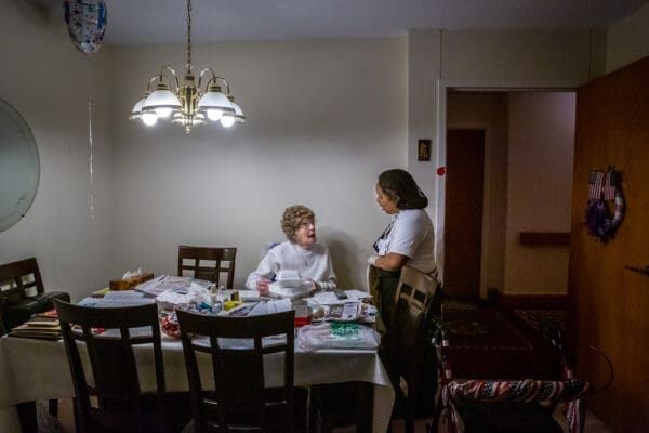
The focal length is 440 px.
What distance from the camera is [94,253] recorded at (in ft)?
11.1

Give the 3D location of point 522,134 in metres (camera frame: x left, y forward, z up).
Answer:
(-2.08, 4.65, 0.86)

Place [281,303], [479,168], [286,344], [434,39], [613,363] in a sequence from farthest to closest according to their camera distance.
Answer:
[479,168]
[434,39]
[613,363]
[281,303]
[286,344]

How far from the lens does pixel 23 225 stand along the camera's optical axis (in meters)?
2.64

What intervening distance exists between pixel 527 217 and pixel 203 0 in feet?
12.4

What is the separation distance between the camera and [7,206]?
8.18ft

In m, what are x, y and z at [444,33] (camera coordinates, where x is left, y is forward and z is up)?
(-0.86, 3.17, 1.31)

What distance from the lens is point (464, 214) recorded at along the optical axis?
4957mm

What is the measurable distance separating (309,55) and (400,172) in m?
1.39

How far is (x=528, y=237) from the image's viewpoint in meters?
4.63

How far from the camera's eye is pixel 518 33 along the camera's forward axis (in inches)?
124

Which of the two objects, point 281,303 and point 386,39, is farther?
point 386,39

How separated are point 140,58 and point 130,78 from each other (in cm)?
17

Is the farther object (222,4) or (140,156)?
(140,156)

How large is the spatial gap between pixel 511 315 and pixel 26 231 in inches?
162

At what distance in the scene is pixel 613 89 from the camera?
2580 mm

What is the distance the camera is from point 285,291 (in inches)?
93.5

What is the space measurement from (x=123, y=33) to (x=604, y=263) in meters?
3.55

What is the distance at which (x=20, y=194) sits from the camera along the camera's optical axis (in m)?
2.58

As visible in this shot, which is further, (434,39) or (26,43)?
(434,39)

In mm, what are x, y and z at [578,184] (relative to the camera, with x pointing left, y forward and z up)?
(-1669, 2918, 210)

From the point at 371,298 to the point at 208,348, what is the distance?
3.58 ft

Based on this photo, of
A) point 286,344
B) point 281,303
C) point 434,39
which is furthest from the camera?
point 434,39
